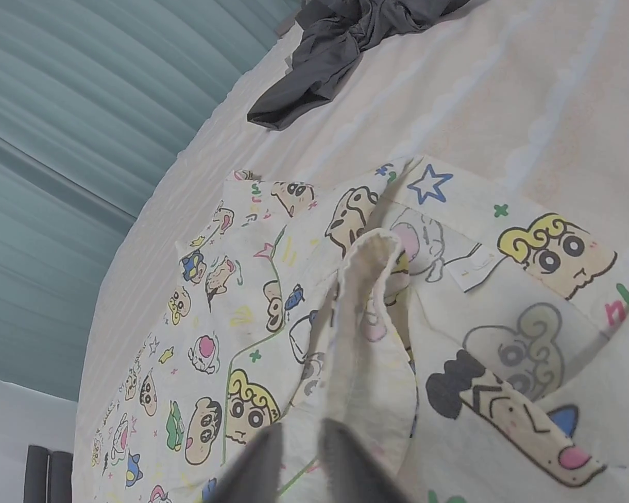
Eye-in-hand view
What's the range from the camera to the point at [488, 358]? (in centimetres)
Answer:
8.6 centimetres
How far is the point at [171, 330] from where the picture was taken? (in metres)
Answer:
0.276 metres
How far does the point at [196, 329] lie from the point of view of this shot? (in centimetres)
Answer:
24.7 centimetres
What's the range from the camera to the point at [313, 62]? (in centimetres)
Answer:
33.5 centimetres
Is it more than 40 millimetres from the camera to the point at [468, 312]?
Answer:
Yes
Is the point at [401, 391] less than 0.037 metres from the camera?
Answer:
No
